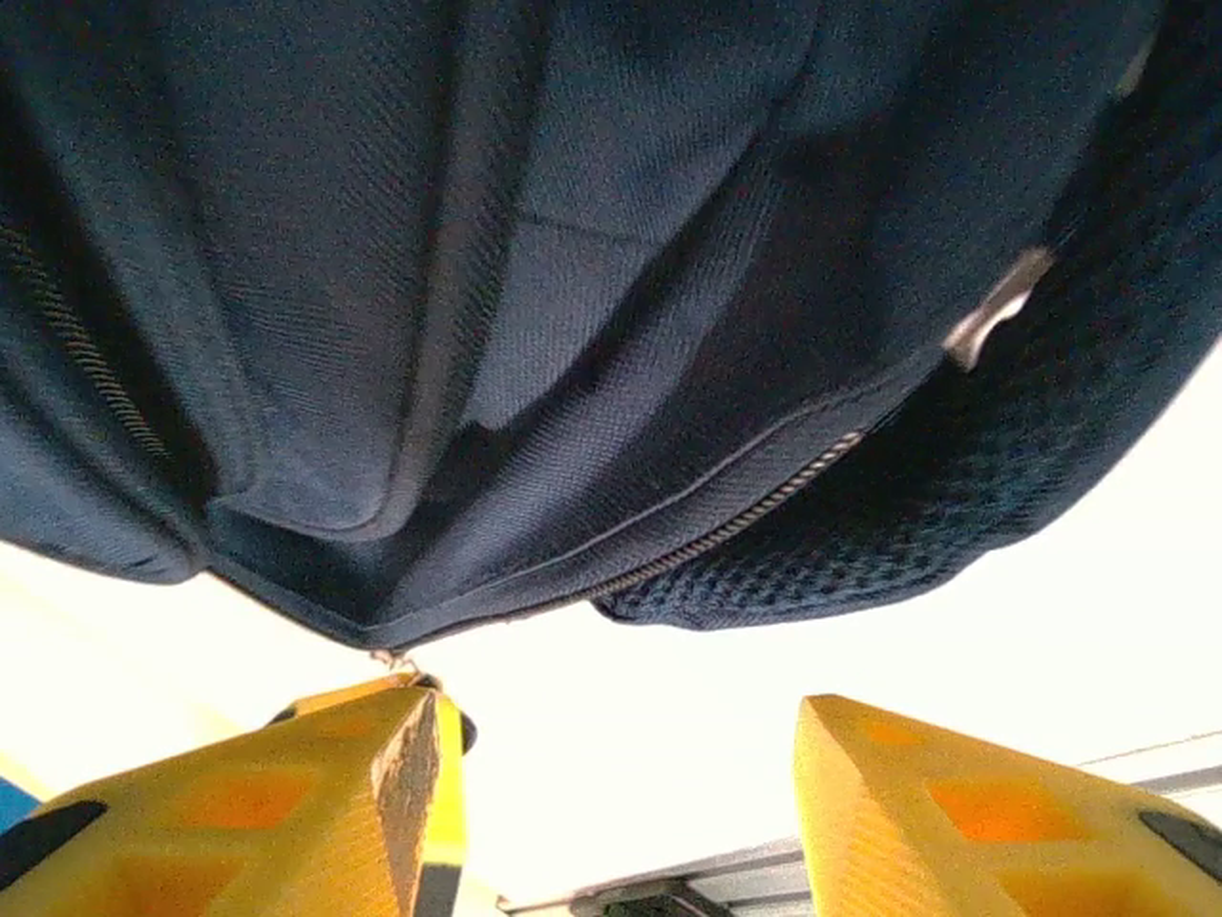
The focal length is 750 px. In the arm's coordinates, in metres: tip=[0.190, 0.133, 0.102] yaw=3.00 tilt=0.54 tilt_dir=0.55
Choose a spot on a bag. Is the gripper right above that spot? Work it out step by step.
Bag: pixel (715, 409)
Going straight down, the gripper lands at: (809, 325)
Error right in the picture: about -0.004 m
Error up in the picture: about 0.016 m, ignoring height (the point only appears below the landing spot because of the viewpoint)
Picture right, in the arm's axes = (cos(yaw), sin(yaw)) = (cos(3.00), sin(3.00)) = (-0.990, 0.141)
Picture up, in the arm's axes = (-sin(yaw), cos(yaw)) = (-0.141, -0.990)
Move = error right * picture right + error up * picture up = -0.004 * (-0.990, 0.141) + 0.016 * (-0.141, -0.990) = (0.002, -0.016) m
Goal = tip + move = (0.190, 0.133) + (0.002, -0.016) = (0.192, 0.117) m
Distance to move = sqrt(0.002^2 + (-0.016)^2) = 0.016 m
Lined up (within 0.02 m)? 0.016 < 0.02, so yes
